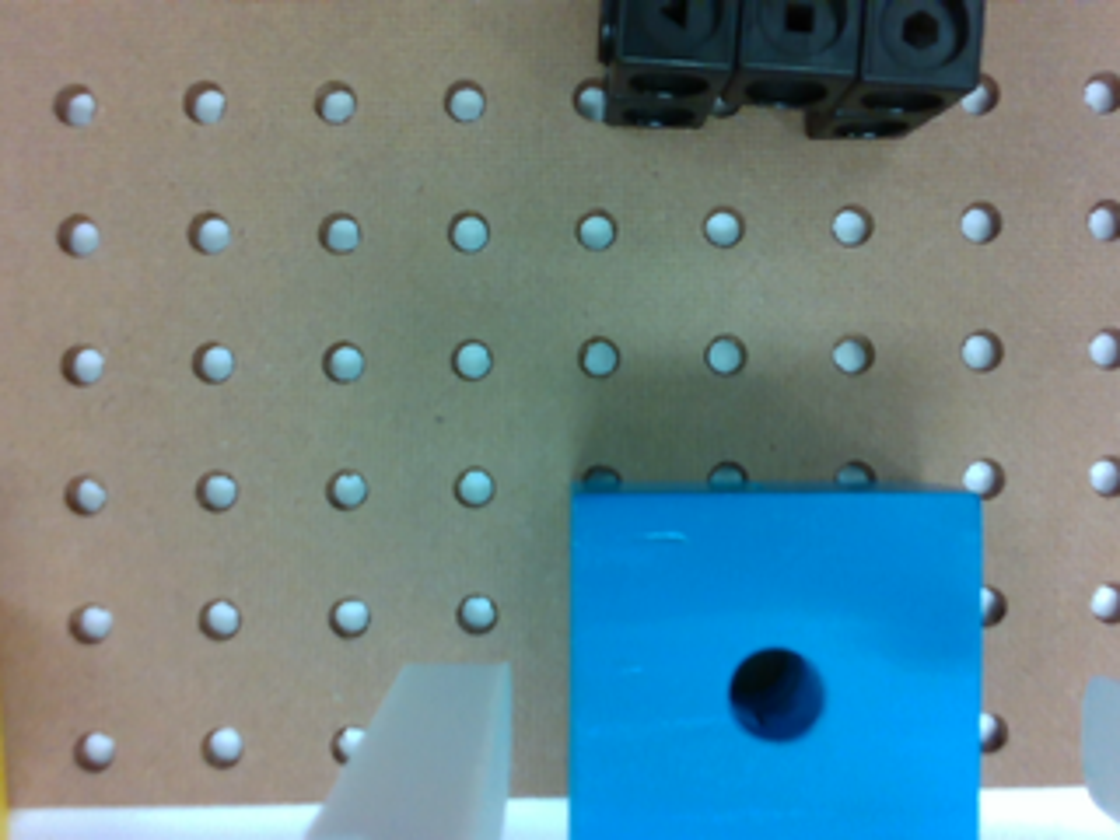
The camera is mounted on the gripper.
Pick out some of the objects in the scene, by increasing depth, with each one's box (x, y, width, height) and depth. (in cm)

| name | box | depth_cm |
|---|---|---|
| black plastic cube | [724, 0, 140, 108] | 17.3 |
| black plastic cube | [598, 0, 140, 126] | 17.4 |
| black plastic cube | [840, 0, 147, 126] | 17.4 |
| blue block | [570, 490, 414, 350] | 20.7 |

